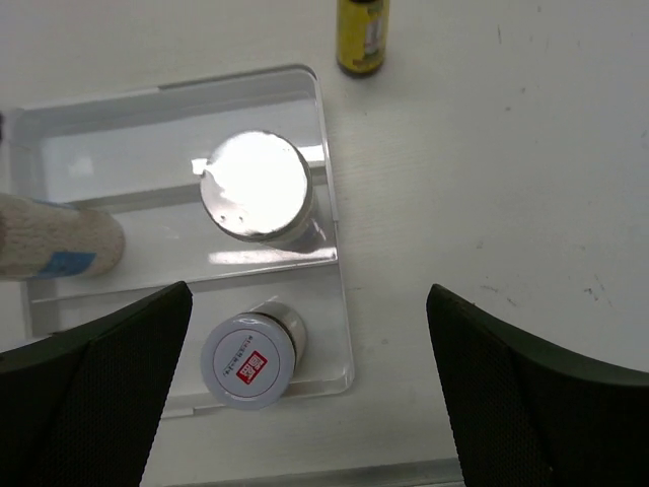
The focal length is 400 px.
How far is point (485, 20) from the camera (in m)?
0.36
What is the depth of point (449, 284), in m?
0.35
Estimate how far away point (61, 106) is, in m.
0.33
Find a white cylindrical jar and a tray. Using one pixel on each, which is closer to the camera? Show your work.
White cylindrical jar: at (250, 354), depth ~ 25.6 cm
Tray: at (125, 154), depth ~ 36.3 cm
Comparison: 25.6 < 36.3
Answer: white cylindrical jar
